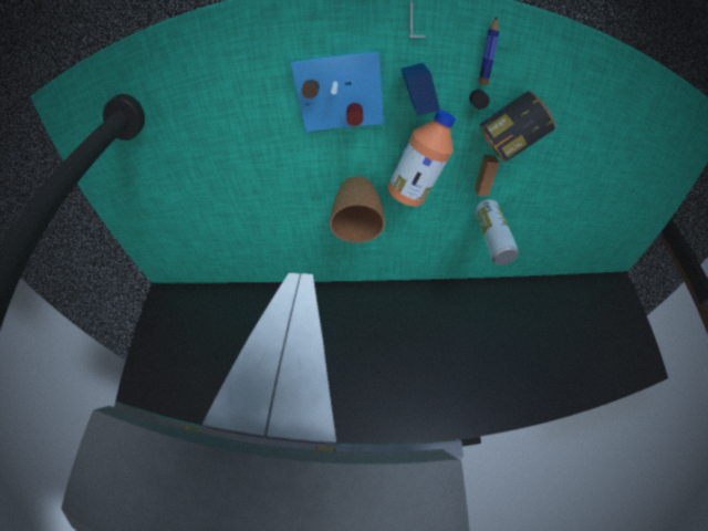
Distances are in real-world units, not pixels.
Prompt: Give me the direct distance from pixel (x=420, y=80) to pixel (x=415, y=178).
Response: 16 centimetres

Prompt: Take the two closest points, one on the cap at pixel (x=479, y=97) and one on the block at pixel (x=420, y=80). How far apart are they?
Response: 6 centimetres

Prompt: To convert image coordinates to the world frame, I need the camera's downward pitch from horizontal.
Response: 37°

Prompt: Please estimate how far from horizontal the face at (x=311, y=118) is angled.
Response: 0°

